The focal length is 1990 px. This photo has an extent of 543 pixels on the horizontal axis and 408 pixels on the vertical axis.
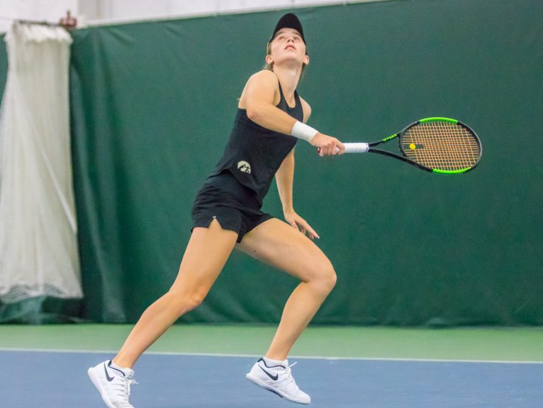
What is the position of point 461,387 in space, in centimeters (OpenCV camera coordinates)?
(87, 83, 906)

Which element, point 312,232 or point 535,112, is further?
point 535,112

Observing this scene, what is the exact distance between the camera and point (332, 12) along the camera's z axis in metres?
15.7

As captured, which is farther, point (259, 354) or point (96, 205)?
point (96, 205)

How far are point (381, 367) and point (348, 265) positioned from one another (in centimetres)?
481

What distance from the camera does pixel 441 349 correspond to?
12.5 metres

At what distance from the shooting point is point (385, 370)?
10454 millimetres

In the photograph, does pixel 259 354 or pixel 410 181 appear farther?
pixel 410 181

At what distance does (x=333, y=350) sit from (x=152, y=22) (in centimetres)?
515

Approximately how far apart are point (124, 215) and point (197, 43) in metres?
1.64

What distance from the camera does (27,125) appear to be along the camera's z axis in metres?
16.6

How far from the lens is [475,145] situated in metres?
9.61

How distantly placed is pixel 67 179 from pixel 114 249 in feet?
2.48

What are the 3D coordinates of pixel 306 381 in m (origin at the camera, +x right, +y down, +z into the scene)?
(0.17, 0.86, 9.70)

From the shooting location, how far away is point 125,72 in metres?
17.1

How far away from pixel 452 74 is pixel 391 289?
5.63 feet

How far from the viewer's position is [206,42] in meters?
16.5

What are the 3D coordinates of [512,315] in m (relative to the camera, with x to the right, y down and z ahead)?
(1.79, 0.82, 14.73)

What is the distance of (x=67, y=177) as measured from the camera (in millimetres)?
17180

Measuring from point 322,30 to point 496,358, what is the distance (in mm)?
4922

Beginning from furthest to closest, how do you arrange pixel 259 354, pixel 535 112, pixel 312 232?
pixel 535 112
pixel 259 354
pixel 312 232

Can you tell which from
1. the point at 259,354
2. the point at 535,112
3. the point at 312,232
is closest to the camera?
the point at 312,232

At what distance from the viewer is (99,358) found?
11.8 m
